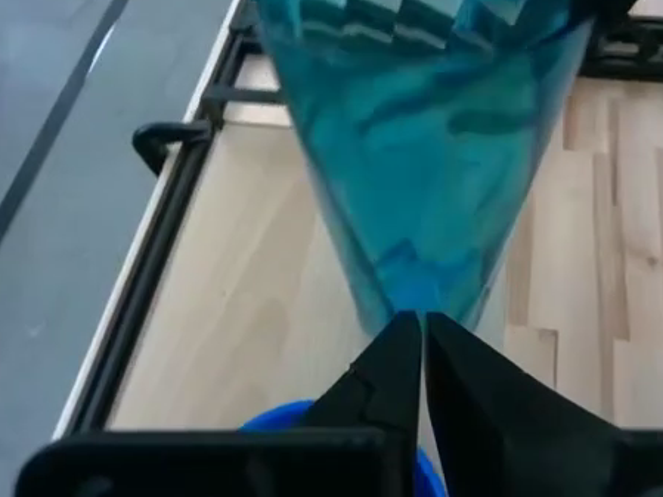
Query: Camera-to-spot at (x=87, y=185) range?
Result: 1.59m
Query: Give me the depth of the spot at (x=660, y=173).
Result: 0.42m
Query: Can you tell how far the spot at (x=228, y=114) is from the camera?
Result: 0.33m
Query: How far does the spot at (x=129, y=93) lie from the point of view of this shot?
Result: 1.72m
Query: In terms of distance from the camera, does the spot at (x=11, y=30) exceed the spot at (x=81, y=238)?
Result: yep
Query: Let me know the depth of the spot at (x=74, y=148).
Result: 1.67m
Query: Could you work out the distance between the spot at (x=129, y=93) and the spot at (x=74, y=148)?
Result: 0.26m
